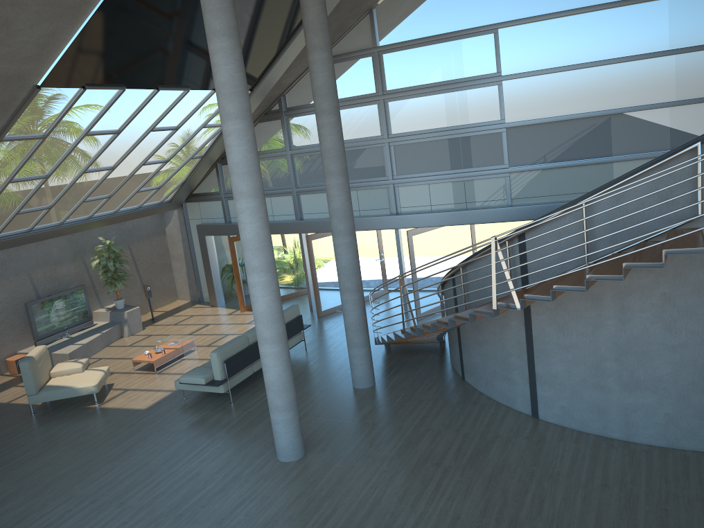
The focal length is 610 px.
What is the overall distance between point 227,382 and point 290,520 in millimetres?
3685

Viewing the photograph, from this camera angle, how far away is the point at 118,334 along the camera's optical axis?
1486cm

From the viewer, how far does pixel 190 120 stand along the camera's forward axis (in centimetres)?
1233

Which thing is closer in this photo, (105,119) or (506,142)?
(105,119)

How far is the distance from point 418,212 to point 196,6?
6.20 m

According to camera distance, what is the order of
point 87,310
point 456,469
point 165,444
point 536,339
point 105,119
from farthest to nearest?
1. point 87,310
2. point 105,119
3. point 165,444
4. point 536,339
5. point 456,469

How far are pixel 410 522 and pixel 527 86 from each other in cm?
855

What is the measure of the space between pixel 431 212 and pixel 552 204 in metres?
2.42

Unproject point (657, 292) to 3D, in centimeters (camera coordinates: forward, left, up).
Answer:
(685, -340, -31)

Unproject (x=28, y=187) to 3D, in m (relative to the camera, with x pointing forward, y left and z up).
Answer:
(10.87, 5.73, 1.35)

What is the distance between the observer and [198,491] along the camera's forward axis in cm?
760

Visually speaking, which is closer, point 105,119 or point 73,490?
point 73,490

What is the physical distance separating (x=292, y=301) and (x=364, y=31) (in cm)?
703

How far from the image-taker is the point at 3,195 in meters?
10.6

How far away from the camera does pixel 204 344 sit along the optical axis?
44.6 feet

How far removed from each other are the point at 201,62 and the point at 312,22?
8.01 feet

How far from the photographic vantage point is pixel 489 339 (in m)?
8.81

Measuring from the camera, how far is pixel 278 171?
14.7 m

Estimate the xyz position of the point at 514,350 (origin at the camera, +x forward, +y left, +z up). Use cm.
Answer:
(837, -221, -118)

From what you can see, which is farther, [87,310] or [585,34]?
[87,310]

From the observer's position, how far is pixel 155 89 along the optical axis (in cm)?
1031

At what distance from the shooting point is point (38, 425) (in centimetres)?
1032

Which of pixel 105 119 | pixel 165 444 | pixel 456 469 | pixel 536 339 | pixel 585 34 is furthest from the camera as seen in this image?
pixel 585 34
